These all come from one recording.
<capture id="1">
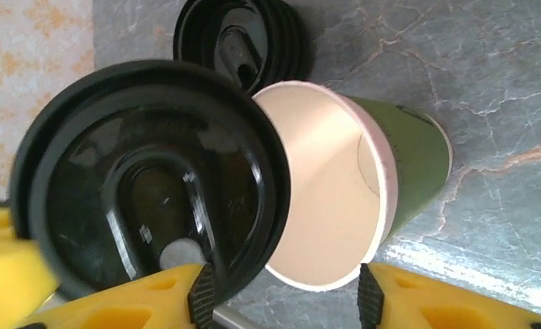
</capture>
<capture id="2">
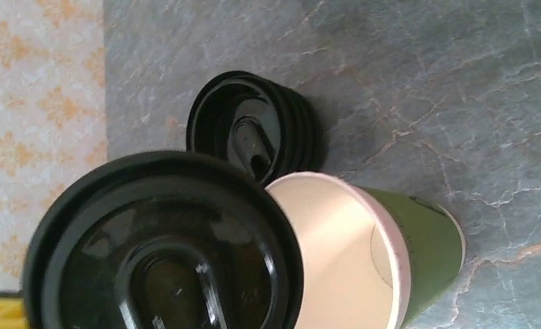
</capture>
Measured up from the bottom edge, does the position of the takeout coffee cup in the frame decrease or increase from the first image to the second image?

Decrease.

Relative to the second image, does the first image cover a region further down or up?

Down.

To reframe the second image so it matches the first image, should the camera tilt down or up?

Down.

